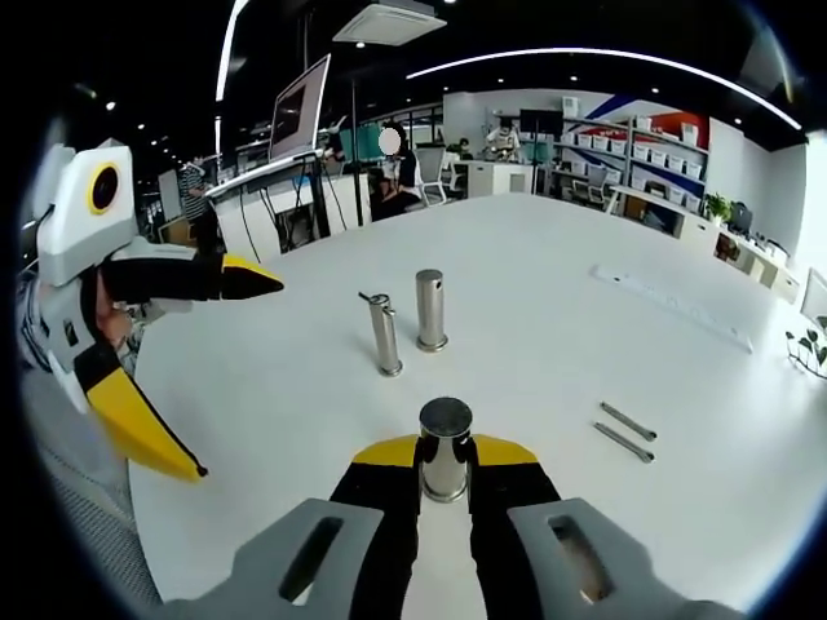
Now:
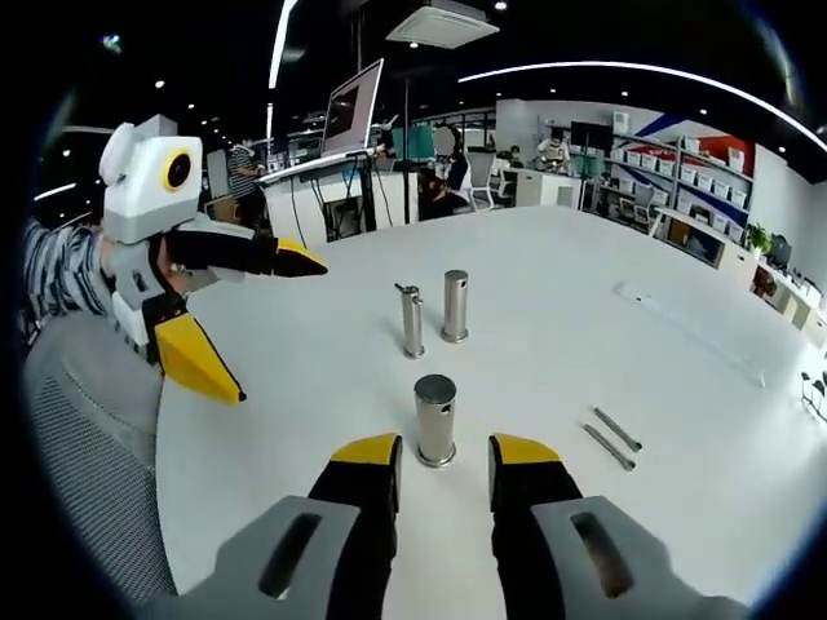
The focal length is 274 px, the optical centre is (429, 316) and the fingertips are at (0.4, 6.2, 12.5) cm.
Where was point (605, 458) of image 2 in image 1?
[621, 453]
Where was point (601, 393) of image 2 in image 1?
[601, 386]
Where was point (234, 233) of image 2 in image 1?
[174, 255]
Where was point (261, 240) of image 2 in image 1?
[206, 260]
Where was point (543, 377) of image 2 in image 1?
[539, 377]
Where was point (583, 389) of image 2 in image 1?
[584, 384]
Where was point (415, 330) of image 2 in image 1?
[389, 343]
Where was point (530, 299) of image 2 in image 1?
[507, 292]
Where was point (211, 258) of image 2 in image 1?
[152, 289]
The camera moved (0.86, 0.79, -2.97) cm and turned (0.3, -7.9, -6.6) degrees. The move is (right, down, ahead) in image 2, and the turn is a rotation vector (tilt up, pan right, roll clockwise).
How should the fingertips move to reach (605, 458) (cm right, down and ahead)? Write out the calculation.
In image 1: (621, 453)
Lens distortion: too large to triangulate
Depth ≈ 14.0 cm
Right of the camera ≈ 12.0 cm
Down from the camera ≈ 9.7 cm
Offset = (right, down, depth) − fingertips = (12.0, 9.7, 14.0) − (0.4, 6.2, 12.5) = (11.6, 3.5, 1.5) cm
Would closing now pinch that exact spot? no
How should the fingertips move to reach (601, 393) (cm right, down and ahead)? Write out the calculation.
In image 1: (601, 386)
Lens distortion: noticeable, but triangulation still works here
With the camera's turn undone = (601, 386) rotated by (-0.3, 7.9, 6.6) degrees = (649, 419)
Shift in x = 649 − 601 = 48 px
Pixels from centre = 649 − 429 = 220 px
Depth = (focal length × move right − pixels from centre × move ahead) / shift = (274 × 0.86 − 220 × (-2.97)) / 48 = (235.64 − (-653.4)) / 48 = 889.04 / 48 = 18.5 cm
Right of the camera ≈ 14.0 cm
Down from the camera ≈ 6.3 cm
Offset = (right, down, depth) − fingertips = (14.0, 6.3, 18.5) − (0.4, 6.2, 12.5) = (13.6, 0.1, 6.0) cm
Would closing now pinch that exact spot? no
